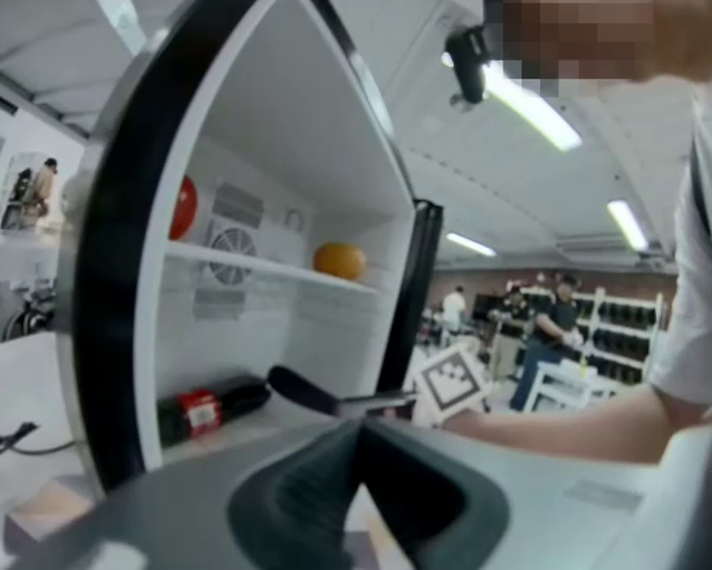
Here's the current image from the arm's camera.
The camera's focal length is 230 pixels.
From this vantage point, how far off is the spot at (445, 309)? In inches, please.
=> 175.8 in
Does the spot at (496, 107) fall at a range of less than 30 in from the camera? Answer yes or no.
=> No
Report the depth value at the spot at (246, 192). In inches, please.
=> 12.7 in
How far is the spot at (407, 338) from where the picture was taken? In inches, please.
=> 16.2 in
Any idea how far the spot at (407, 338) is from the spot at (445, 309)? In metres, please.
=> 4.407 m
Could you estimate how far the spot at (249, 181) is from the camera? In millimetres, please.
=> 321 mm
